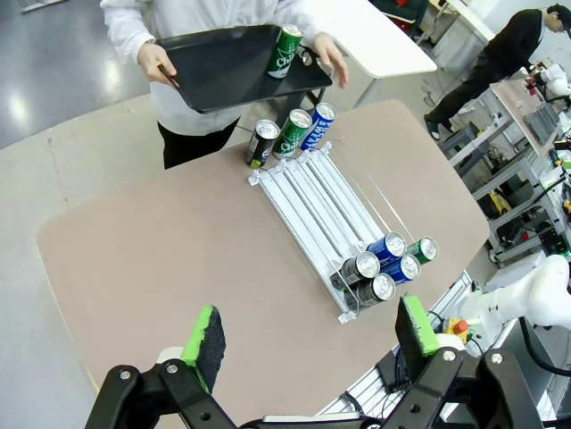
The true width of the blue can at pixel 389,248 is 6.3 centimetres.
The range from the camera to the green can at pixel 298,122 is 66.8 centimetres.
